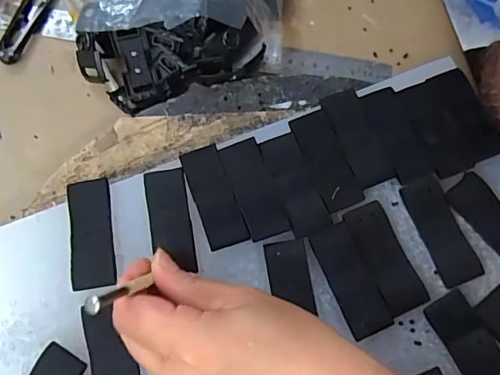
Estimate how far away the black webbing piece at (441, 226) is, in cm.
29.6
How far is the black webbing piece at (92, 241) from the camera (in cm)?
29.6
